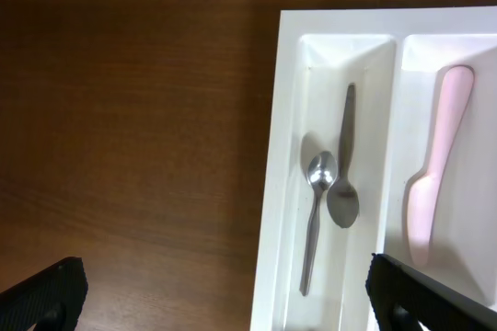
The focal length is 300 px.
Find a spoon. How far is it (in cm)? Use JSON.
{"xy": [321, 175], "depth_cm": 26.0}
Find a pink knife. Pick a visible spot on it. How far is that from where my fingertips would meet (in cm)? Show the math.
Where the fingertips would meet: at (225, 271), depth: about 9.5 cm
Pink knife: at (458, 79), depth: about 25.1 cm
Ahead = object depth - fingertip depth = 25.1 - 9.5 = 15.6 cm
Right of the fingertips: about 19.6 cm
Down from the fingertips: about -10.7 cm
Distance = sqrt(ahead^2 + right^2 + down^2) = sqrt(15.6^2 + 19.6^2 + (-10.7)^2) = 27.2 cm
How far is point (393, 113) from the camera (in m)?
0.234
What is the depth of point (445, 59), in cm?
24.7
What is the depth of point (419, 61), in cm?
25.4
